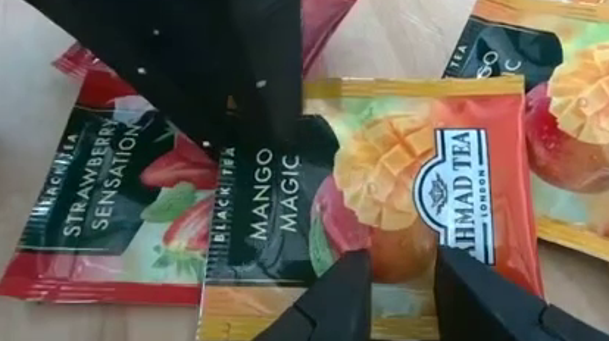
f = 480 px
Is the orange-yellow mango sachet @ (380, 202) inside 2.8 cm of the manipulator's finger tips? Yes
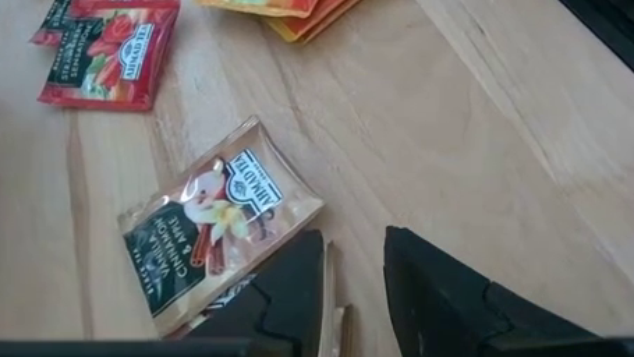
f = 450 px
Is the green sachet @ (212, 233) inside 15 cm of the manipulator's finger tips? Yes
